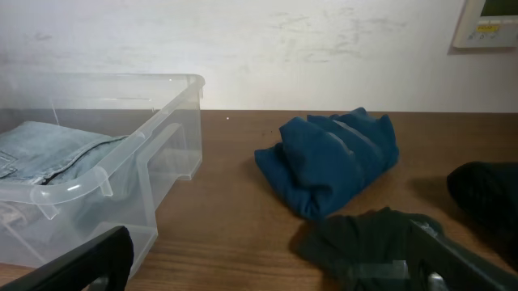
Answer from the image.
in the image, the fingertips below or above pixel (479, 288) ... above
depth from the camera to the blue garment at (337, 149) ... 30.5 cm
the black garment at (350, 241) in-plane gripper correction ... 9.1 cm to the right and 12.1 cm down
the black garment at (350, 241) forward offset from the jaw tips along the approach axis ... 12.2 cm
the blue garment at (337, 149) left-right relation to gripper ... right
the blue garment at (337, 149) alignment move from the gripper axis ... 9.2 cm to the right and 6.1 cm down
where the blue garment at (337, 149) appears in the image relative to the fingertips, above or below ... above
